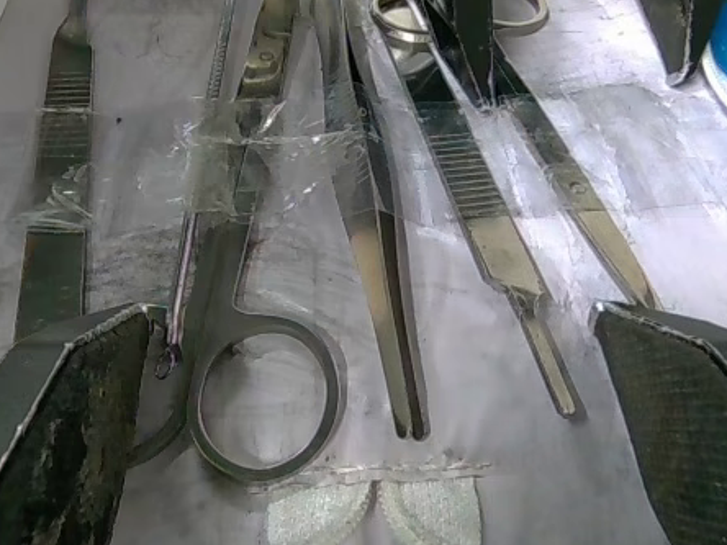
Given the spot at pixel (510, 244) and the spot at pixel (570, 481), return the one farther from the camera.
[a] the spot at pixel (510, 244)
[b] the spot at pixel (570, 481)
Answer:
[a] the spot at pixel (510, 244)
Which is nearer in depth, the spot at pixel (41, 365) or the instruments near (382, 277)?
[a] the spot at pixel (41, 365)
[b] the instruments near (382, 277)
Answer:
[a] the spot at pixel (41, 365)
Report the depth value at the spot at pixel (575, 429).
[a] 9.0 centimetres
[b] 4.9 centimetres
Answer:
[a] 9.0 centimetres
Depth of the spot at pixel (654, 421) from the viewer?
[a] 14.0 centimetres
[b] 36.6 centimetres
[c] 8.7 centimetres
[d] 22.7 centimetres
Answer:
[c] 8.7 centimetres
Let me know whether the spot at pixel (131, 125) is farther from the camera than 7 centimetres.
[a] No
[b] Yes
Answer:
[b] Yes
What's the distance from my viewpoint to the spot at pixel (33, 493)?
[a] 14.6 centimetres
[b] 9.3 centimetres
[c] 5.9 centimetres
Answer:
[c] 5.9 centimetres
